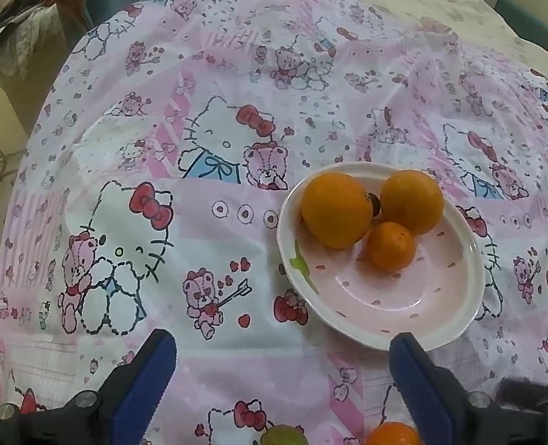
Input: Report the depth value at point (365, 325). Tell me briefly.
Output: The camera is separated from point (365, 325) by 22.3 centimeters.
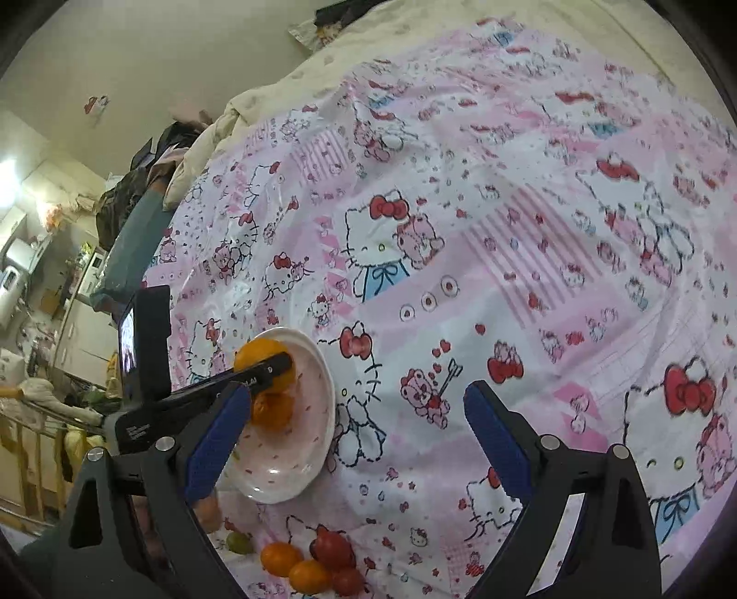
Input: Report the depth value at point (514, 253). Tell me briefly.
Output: The camera is separated from point (514, 253) by 20.3 centimeters.
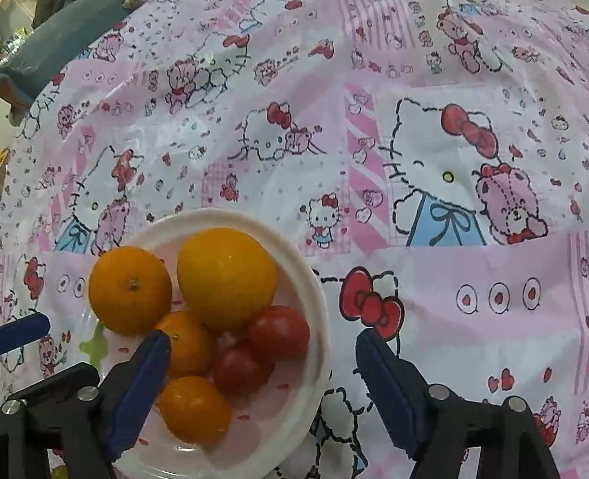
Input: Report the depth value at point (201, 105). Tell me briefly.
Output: The camera is separated from point (201, 105) by 28.2 centimeters.
